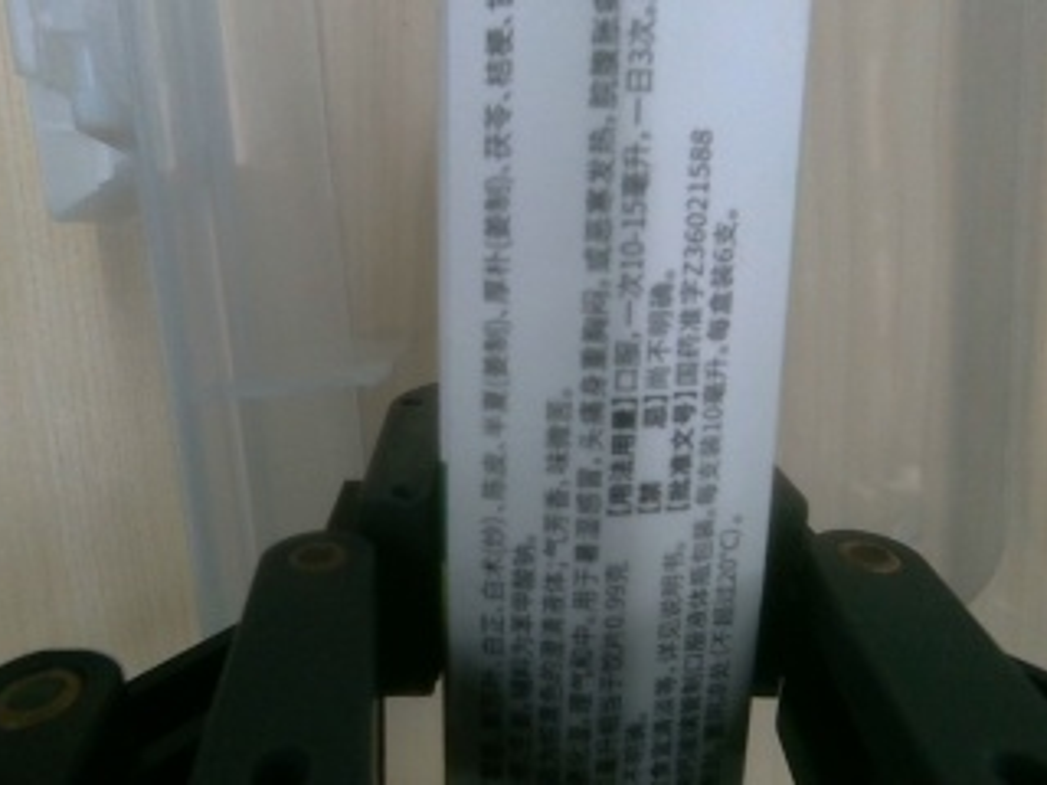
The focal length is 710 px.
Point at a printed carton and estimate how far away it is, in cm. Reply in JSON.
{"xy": [616, 374], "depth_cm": 6.6}
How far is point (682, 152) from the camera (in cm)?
6.2
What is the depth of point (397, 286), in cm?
18.1
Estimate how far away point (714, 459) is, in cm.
6.8
